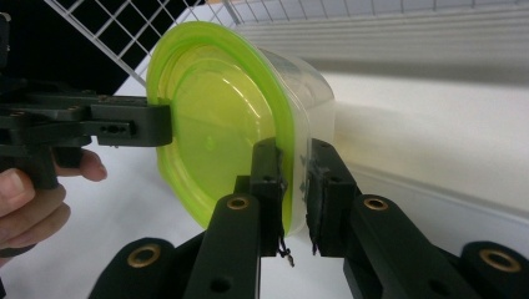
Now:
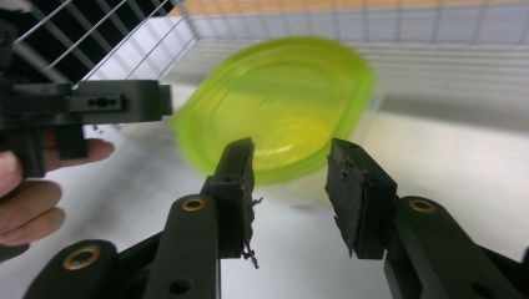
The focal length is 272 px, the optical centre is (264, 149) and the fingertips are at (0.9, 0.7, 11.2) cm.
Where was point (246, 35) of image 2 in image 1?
[281, 16]
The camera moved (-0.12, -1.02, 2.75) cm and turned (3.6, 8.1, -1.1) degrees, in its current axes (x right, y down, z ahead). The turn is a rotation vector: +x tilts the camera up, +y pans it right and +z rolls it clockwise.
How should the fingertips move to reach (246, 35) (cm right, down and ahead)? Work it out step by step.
In image 1: (281, 16)
Lens distortion: small
Without the rotation = (281, 16) rotated by (-3.6, -8.1, 1.1) degrees = (245, 36)
Shift in x = 245 - 246 = -1 px, too small to triangulate
Depth ≈ 31.1 cm
Right of the camera = (x - centre x) × depth / focal length = (246 - 264) × 31.1 / 272 = -2.1 cm
Down from the camera = (y - centre y) × depth / focal length = (35 - 149) × 31.1 / 272 = -13.0 cm
From the fingertips = (right, down, depth) - fingertips = (-2.1, -13.0, 31.1) - (0.9, 0.7, 11.2) = (-3.0, -13.7, 19.9) cm
Would the fingertips close on that exact spot? no
